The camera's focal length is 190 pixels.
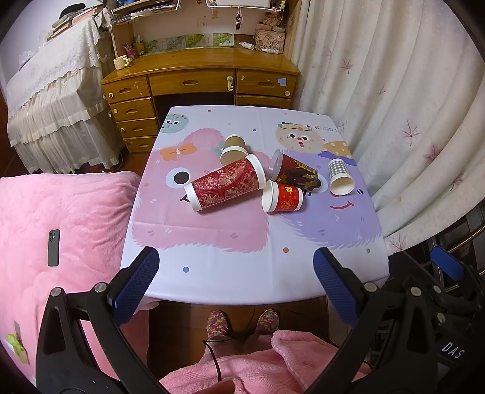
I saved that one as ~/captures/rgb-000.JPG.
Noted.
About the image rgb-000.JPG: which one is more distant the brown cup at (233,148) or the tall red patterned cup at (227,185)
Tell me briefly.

Looks like the brown cup.

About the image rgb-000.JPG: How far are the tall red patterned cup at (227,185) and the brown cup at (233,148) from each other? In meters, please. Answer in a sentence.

The distance is about 0.117 m.

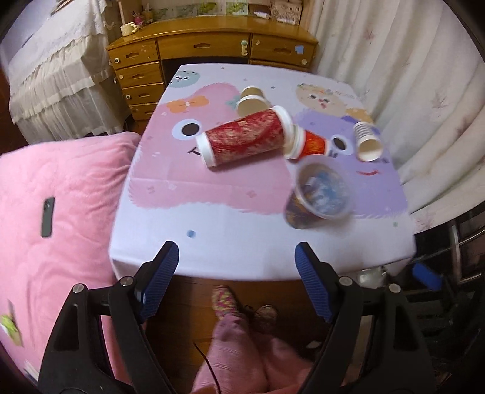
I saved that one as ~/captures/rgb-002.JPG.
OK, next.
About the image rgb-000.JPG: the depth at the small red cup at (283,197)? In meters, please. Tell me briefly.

About 0.422 m.

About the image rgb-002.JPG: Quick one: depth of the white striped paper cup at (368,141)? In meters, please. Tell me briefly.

0.369 m, roughly.

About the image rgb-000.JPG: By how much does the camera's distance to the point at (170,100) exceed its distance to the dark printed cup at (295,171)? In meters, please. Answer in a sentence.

The point at (170,100) is farther by 0.658 m.

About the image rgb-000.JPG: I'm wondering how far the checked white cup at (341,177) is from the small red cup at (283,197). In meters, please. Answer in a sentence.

It comes to 0.226 m.

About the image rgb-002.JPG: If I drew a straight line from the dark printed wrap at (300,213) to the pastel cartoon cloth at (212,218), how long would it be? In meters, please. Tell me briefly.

Roughly 0.145 m in a straight line.

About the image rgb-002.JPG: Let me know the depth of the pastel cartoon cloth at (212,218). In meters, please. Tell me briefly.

Close to 0.315 m.

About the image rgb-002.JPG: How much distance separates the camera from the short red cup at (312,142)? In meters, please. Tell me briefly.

0.337 m, roughly.

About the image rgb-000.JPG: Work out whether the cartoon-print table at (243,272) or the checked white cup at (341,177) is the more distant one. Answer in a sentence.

The farther one is the checked white cup.

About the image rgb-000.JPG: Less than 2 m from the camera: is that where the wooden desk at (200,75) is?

yes

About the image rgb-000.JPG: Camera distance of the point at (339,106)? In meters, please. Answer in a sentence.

That's 0.697 m.

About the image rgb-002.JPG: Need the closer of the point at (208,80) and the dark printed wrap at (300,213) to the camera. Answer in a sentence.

The nearer one is the dark printed wrap at (300,213).

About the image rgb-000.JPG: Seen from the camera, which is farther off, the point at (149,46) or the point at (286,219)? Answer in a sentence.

The point at (149,46) is further.

